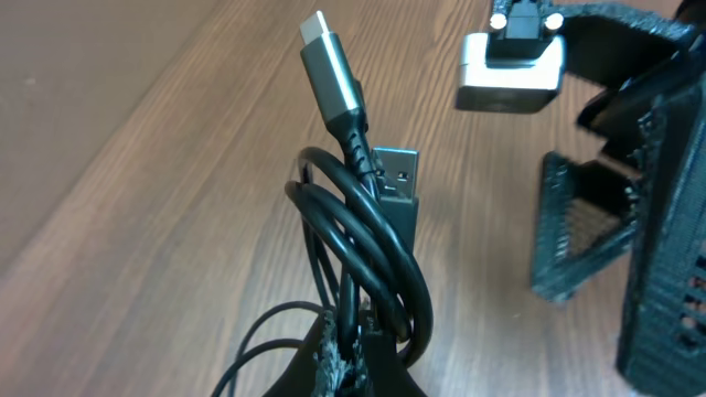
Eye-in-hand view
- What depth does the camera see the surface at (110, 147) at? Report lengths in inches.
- 18.1 in
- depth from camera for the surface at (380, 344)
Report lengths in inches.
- 2.9 in
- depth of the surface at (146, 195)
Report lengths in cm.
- 41.7 cm
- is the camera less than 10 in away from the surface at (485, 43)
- Yes
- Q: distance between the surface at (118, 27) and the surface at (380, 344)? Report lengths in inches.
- 21.4 in
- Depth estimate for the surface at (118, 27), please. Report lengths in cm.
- 45.0 cm
